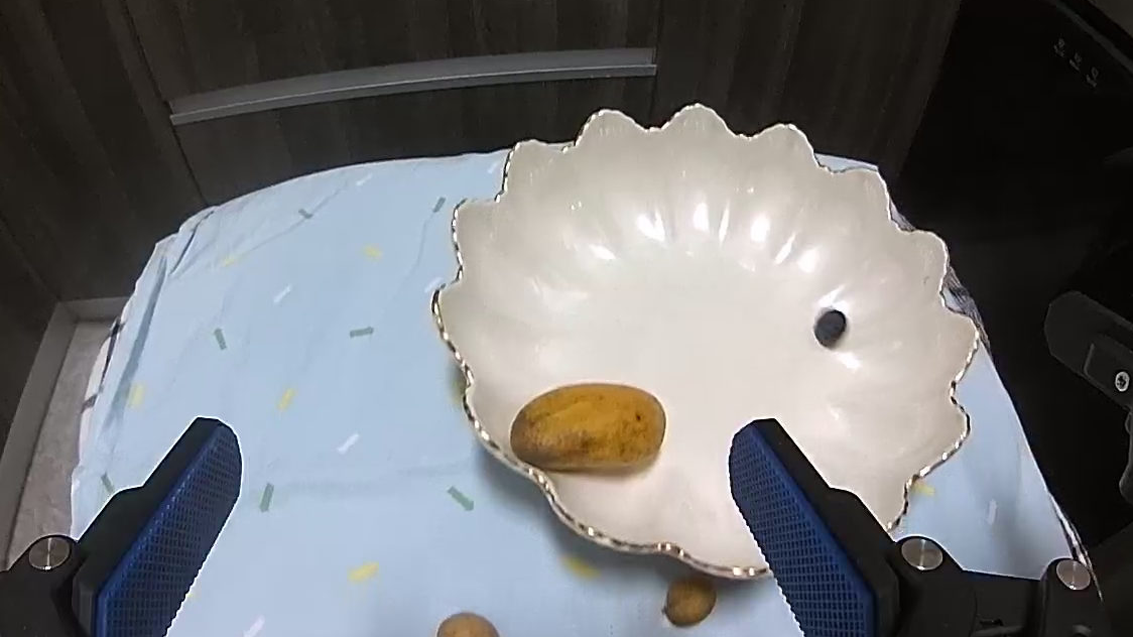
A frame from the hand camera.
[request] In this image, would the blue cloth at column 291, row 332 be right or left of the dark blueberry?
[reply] Left.
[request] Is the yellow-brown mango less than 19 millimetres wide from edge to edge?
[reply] Nope.
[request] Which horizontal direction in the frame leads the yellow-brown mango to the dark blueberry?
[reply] Right.
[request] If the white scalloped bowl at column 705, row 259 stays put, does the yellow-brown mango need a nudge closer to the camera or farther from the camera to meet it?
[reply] Farther.
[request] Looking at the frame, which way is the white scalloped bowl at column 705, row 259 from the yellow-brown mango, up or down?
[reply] Up.
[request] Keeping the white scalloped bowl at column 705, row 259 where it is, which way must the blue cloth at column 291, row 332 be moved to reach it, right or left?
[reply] Right.
